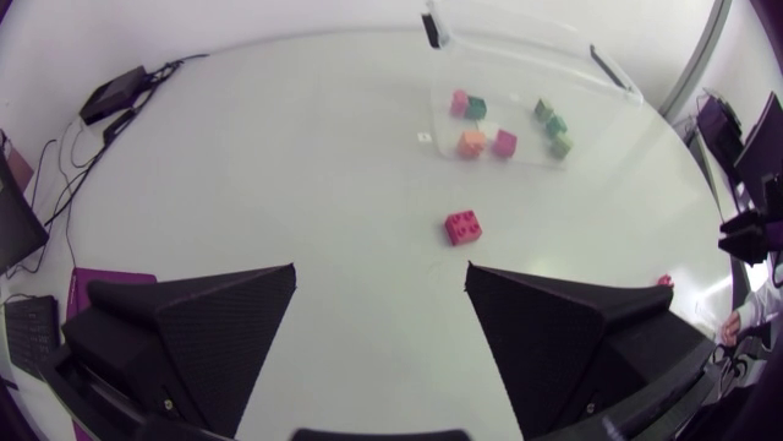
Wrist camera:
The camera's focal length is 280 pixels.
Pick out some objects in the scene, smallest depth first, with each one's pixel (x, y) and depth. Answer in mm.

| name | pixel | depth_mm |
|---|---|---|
| clear plastic bin | [508, 59] | 213 |
| green block | [543, 110] | 271 |
| pink block | [459, 101] | 280 |
| green block | [556, 125] | 290 |
| green block | [476, 109] | 290 |
| pink block | [461, 228] | 293 |
| green block | [562, 143] | 319 |
| orange block | [471, 143] | 345 |
| pink block | [504, 146] | 346 |

